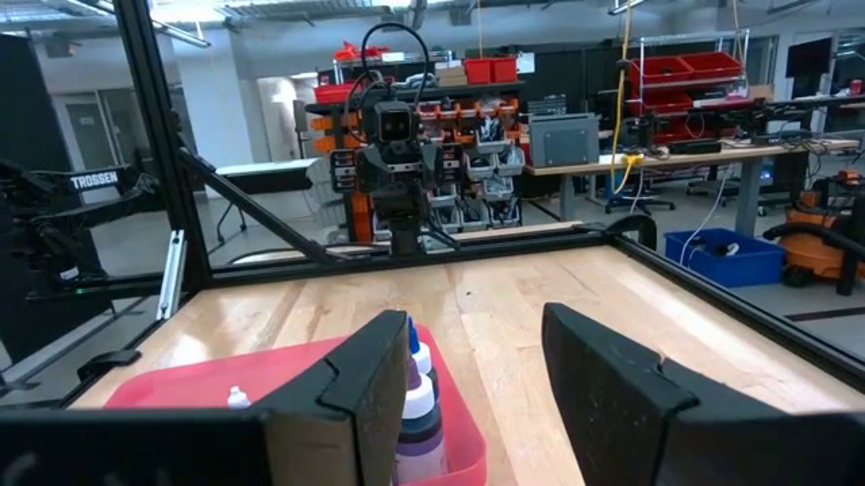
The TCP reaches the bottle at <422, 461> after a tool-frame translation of 1.8 centimetres to the left, 15.3 centimetres down and 9.7 centimetres forward.
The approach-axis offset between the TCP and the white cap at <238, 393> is 19.1 centimetres.
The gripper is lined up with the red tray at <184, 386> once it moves 21.9 centimetres to the left and 18.2 centimetres down.
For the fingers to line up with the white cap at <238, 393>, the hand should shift 17.0 centimetres to the left.
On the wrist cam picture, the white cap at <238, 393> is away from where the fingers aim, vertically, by 18.2 centimetres down.
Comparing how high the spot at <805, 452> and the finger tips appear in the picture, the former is lower.
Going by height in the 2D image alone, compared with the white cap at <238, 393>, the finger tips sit higher.
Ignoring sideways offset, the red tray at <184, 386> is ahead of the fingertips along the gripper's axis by 19.8 centimetres.
